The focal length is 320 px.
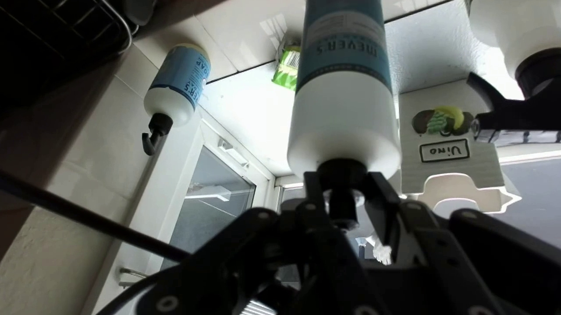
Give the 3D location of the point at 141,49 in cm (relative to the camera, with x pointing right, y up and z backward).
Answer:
(-22.1, 17.2, -50.3)

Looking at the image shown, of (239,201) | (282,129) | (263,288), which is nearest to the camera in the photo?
(263,288)

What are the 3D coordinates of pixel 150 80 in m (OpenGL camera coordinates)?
(-0.213, 0.127, -0.518)

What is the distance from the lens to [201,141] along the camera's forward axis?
592 mm

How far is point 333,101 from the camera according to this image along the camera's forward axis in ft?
0.56

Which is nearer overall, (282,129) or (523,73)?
(523,73)

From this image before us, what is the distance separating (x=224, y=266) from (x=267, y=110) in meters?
0.50

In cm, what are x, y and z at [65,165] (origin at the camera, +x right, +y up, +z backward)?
(-26.9, -0.7, -39.9)

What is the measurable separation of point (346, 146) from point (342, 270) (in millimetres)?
89

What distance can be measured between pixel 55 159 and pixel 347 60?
38.8 cm

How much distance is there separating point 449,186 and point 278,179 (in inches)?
16.93

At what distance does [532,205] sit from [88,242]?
75.6 centimetres

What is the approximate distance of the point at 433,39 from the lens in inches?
16.28

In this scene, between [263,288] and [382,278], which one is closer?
[382,278]

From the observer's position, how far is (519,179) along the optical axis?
58.5cm

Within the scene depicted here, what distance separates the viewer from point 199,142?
23.10 inches

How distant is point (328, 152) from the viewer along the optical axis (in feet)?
0.55

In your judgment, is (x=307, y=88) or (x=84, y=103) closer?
(x=307, y=88)

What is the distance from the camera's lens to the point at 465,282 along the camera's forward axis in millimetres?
78

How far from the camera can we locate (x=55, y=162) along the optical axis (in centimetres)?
39.5

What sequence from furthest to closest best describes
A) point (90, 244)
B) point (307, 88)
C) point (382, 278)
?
point (90, 244), point (307, 88), point (382, 278)

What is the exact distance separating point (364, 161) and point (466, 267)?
87 millimetres

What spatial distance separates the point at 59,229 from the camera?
15.20 inches
